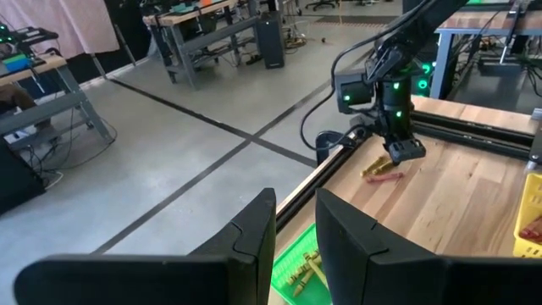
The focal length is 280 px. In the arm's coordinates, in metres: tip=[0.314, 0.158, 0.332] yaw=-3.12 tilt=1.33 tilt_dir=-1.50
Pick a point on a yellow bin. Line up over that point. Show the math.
Yellow bin: at (528, 249)
Going straight down, the gripper lands: below the picture
Error right in the picture ≈ 0.291 m
Error up in the picture ≈ 0.159 m
Picture right, in the arm's axes = (cos(yaw), sin(yaw)) = (cos(-3.12), sin(-3.12)) = (-1.000, -0.022)
Picture up, in the arm's axes = (-sin(yaw), cos(yaw)) = (0.022, -1.000)
Move = error right × picture right + error up × picture up = 0.291 × (-1.000, -0.022) + 0.159 × (0.022, -1.000) = (-0.288, -0.165) m
Goal = tip + move = (0.314, 0.158) + (-0.288, -0.165) = (0.026, -0.007) m
Length of the move = √((-0.288)² + (-0.165)²) = 0.332 m
Lined up to begin with (within 0.02 m)? 0.332 ≥ 0.02, so no
